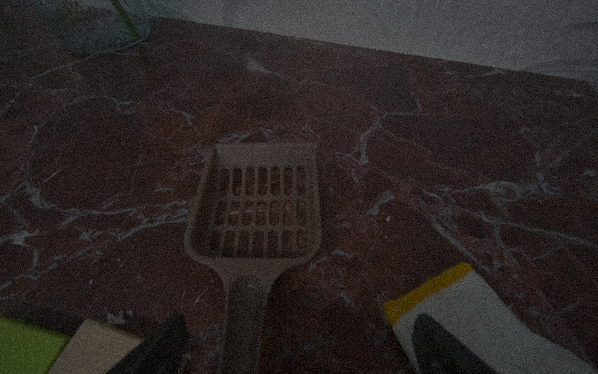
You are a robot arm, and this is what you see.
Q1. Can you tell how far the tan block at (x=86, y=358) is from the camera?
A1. Roughly 0.116 m.

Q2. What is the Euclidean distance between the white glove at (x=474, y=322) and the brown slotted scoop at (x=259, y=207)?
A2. Roughly 0.157 m.

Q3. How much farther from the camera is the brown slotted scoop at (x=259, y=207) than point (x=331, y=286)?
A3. Roughly 0.035 m.

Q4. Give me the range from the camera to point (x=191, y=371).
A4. Roughly 0.125 m.

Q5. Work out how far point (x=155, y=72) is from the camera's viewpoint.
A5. Roughly 0.306 m.

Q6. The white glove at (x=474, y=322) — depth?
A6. Roughly 0.132 m.

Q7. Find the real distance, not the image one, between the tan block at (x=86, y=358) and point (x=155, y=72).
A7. Roughly 0.304 m.

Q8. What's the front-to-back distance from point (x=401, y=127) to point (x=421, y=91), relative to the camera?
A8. Roughly 0.041 m.

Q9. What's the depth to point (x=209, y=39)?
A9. Roughly 0.364 m.

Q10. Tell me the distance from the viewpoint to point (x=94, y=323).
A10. Roughly 0.125 m.

